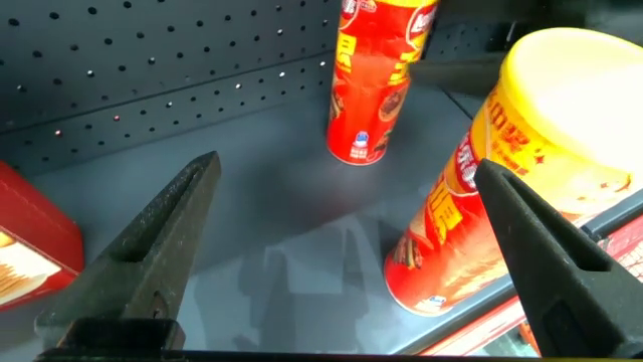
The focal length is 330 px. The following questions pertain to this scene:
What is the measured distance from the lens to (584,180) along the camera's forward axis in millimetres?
128

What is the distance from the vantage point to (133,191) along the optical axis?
0.31 metres

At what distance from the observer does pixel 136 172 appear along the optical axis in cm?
32.2

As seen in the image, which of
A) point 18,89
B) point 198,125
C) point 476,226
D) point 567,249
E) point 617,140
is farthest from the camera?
point 198,125

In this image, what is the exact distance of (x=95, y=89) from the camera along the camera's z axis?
0.28 metres

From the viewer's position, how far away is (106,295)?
7.1 cm

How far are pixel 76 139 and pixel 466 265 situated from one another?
35.2 centimetres

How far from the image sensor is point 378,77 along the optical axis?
0.27 metres

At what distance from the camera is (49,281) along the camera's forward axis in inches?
9.38

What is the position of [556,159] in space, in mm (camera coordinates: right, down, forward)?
(92, -10, 128)

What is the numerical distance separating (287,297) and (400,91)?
198 mm

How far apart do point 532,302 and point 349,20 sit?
0.22 m

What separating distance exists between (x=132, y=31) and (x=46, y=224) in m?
0.16

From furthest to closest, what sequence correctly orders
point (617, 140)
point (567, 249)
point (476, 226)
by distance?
point (476, 226)
point (617, 140)
point (567, 249)

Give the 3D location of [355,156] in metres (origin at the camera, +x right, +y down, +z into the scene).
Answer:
(0.034, -0.030, 0.342)

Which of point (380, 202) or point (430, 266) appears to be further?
point (380, 202)

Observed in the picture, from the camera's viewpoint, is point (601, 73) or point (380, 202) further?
point (380, 202)

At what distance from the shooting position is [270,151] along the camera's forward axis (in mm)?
352

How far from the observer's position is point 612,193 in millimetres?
130

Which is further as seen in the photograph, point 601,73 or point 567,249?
point 601,73

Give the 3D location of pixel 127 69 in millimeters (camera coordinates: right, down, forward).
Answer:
(-169, -100, 281)

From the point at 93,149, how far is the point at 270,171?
0.18 meters

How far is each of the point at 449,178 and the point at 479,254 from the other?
48 mm
